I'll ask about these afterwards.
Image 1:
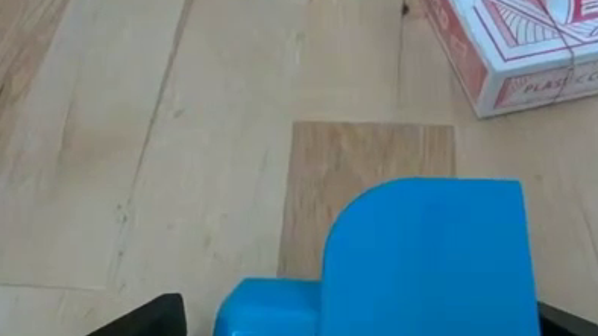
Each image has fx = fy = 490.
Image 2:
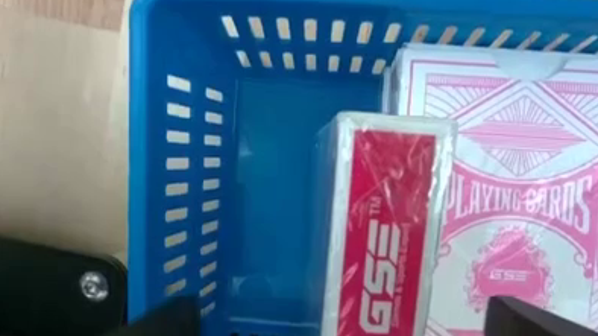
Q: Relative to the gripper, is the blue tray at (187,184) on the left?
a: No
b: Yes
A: b
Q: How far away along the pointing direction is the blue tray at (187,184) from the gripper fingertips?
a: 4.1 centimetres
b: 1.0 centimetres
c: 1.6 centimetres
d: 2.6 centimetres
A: a
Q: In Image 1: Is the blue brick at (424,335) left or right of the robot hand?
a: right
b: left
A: a
